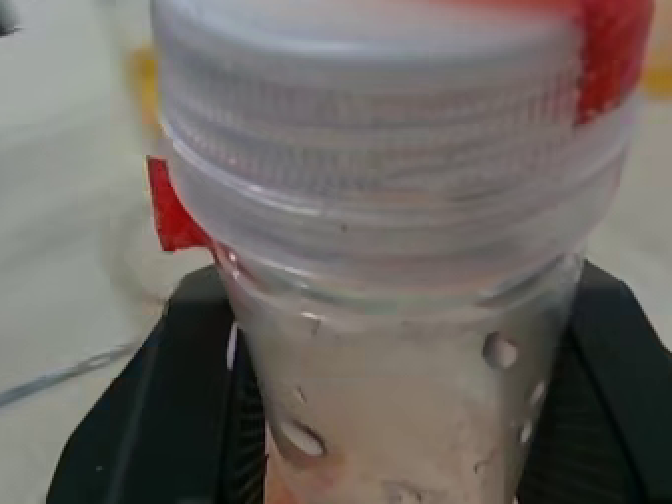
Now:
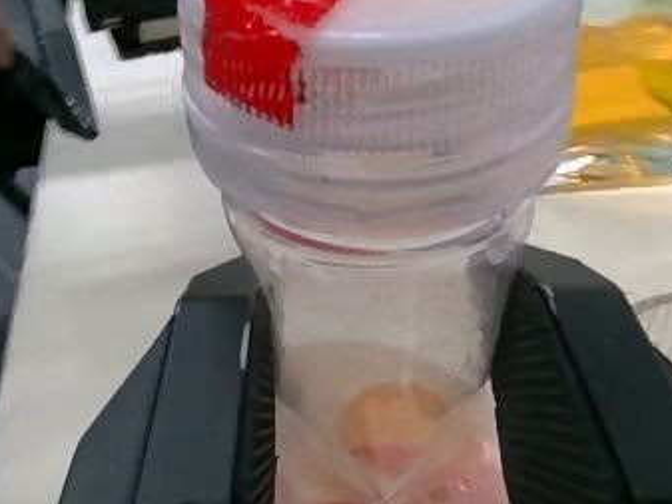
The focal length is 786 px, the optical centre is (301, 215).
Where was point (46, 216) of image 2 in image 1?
out of view
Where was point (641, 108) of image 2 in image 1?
hidden
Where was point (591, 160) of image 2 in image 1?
hidden
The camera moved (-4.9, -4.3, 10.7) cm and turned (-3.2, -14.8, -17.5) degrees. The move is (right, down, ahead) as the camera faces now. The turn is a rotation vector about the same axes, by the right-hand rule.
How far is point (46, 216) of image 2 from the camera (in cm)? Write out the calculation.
Same point in image 1: out of view, so can't triangulate
Depth by eye ≈ 37.0 cm
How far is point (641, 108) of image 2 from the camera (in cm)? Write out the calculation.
Same point in image 1: hidden, so can't triangulate
Depth by eye ≈ 35.0 cm
